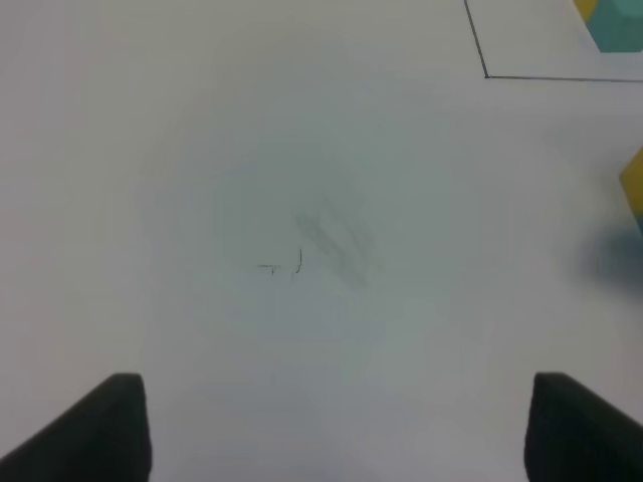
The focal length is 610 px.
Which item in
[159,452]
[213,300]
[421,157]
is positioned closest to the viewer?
[159,452]

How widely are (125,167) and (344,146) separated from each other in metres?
0.152

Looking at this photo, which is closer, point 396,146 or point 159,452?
point 159,452

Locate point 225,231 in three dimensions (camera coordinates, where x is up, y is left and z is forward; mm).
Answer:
(4, 61, 391)

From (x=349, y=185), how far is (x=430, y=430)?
17.0 cm

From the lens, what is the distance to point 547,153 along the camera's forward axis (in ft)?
1.482

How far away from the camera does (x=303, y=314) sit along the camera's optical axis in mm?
364

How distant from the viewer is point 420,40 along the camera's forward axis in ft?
1.677

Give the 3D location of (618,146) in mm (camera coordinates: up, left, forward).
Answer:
(69, -223, 462)

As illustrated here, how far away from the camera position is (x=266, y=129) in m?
0.442

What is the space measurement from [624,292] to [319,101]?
247 millimetres

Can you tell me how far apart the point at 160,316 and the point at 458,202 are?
21.0 centimetres

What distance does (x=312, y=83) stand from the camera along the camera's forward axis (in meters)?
0.472

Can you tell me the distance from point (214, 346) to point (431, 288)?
137 millimetres

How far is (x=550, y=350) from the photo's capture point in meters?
0.364

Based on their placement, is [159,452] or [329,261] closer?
[159,452]

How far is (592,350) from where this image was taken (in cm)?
36.6

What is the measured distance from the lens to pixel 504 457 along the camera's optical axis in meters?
0.328

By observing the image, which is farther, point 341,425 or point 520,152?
point 520,152

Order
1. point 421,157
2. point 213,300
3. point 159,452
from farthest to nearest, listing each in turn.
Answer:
point 421,157, point 213,300, point 159,452

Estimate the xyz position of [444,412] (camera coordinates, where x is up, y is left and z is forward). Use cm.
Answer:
(-9.6, -6.8, 33.8)

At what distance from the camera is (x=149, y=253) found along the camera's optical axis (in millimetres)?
379

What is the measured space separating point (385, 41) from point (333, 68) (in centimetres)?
5.7
